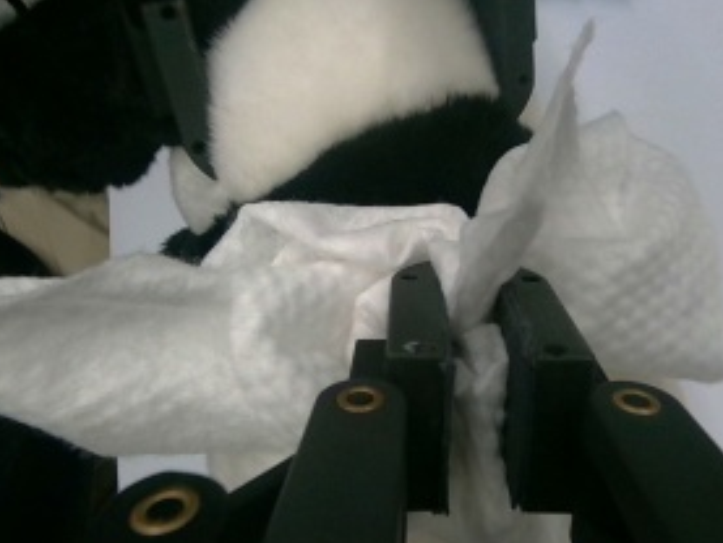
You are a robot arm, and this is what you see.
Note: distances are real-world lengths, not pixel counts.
From the spot at pixel (669, 325) to the spot at pixel (129, 84) it is 0.126 metres.
The spot at pixel (71, 267) is at a depth of 0.375 metres.
The camera sees the spot at pixel (382, 170) at a depth of 0.126 metres.
The spot at pixel (669, 325) sits 0.092 metres from the camera.
